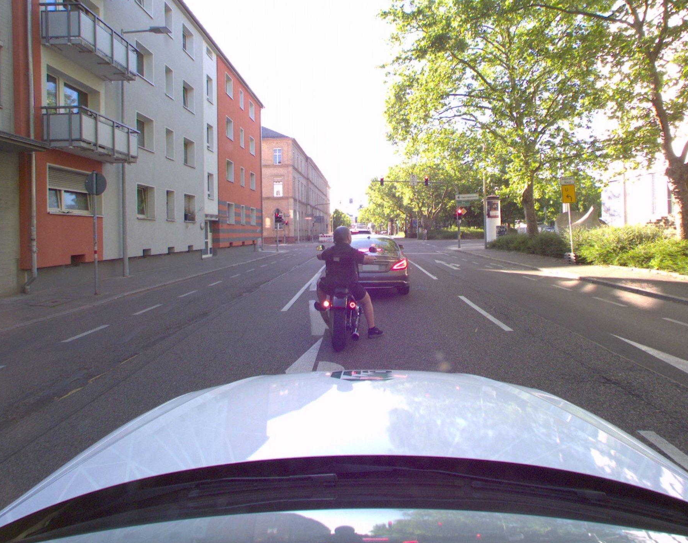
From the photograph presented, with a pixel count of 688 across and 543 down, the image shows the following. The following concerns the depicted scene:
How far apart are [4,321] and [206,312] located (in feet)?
12.0

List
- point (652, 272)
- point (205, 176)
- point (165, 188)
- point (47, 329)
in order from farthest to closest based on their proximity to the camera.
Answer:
point (205, 176) > point (165, 188) > point (652, 272) > point (47, 329)

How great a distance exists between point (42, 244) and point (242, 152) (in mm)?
17843

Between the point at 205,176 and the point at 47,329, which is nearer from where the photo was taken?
the point at 47,329

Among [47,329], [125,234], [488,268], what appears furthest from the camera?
[488,268]

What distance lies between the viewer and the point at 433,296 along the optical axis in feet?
28.2

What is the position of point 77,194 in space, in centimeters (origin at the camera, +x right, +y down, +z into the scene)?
(-849, -247, 1201)

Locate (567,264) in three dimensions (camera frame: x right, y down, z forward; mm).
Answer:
(8735, -279, 14377)

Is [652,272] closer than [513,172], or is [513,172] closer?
[652,272]

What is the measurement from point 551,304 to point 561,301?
604mm

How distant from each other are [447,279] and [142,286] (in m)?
9.17

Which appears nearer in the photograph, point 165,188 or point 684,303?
point 684,303

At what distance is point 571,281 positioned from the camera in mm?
10800

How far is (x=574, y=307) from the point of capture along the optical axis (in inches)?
285

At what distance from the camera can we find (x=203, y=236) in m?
20.2

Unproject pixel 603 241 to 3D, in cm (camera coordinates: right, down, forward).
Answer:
(942, -110, 1321)

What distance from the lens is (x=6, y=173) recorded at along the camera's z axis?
9.25 metres

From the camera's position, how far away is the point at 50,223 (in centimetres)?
1043

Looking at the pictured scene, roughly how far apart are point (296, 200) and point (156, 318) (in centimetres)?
4478

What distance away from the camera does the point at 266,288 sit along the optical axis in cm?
1052

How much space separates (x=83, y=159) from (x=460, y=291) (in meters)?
11.8

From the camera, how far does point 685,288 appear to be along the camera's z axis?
28.3 ft

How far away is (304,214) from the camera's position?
2266 inches
